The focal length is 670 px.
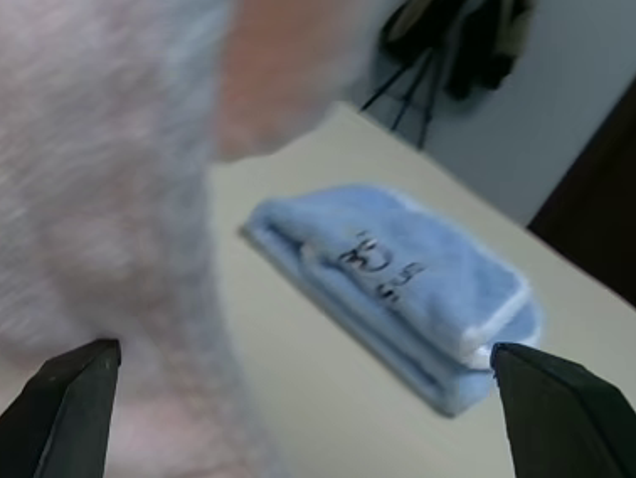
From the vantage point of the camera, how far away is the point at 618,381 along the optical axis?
0.47 meters

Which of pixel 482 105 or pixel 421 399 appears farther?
pixel 482 105

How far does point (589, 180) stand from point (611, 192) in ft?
0.19

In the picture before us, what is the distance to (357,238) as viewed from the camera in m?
0.38

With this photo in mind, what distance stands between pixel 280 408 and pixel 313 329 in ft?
0.24

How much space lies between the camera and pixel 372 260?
369 millimetres

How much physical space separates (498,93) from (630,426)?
1.78 m

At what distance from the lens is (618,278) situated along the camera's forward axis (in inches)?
64.28

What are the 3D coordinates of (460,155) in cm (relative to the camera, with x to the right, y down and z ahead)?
(37.8, -22.0, 186.6)

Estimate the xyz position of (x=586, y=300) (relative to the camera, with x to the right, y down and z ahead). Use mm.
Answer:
(225, 53, 583)

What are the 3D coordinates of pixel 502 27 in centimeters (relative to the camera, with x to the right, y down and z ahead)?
(43.6, -50.2, 168.9)

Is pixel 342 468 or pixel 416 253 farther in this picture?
pixel 416 253

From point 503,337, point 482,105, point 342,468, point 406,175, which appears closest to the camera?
point 342,468

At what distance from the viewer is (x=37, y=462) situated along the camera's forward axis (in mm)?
75

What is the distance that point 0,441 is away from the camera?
7.8 centimetres

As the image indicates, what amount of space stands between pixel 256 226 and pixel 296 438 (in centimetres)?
16.6

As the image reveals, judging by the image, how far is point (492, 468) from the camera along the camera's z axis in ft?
1.05

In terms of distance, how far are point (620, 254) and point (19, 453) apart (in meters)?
1.72

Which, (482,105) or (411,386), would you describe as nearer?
(411,386)

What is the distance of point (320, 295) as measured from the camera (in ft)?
1.26

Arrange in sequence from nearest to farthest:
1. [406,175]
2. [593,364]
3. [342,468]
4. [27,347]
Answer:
[27,347]
[342,468]
[593,364]
[406,175]

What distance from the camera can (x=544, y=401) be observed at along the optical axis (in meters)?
0.10

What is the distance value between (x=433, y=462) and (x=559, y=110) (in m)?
1.56
